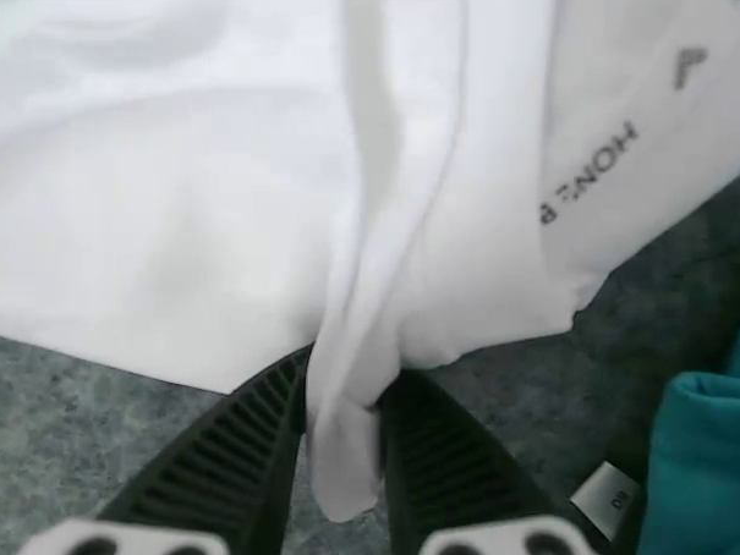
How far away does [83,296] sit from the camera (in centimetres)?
11.8

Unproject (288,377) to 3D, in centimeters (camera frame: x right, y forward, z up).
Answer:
(-1.7, 11.5, -2.1)

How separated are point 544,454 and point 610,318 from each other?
38mm

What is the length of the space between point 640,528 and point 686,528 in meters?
0.025

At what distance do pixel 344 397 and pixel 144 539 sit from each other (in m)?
0.051

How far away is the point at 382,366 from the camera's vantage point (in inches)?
4.60

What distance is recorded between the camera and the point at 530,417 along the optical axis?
0.131 metres

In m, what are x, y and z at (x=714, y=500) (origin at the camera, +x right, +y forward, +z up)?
(0.066, 0.106, -0.043)

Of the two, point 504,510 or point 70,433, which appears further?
point 70,433

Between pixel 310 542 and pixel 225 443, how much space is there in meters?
0.064

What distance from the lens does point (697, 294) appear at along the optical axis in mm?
119

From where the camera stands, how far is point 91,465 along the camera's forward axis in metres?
0.135

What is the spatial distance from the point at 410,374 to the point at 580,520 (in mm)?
65

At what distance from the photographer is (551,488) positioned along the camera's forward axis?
138 millimetres

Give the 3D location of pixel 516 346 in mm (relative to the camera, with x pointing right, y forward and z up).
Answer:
(33, 123, -15)

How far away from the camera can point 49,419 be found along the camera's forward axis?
0.428 feet

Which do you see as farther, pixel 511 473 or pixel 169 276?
pixel 169 276

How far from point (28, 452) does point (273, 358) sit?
0.065 meters

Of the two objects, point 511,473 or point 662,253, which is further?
point 662,253

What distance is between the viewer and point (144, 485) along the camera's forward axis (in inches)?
3.34

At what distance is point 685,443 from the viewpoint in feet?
0.356
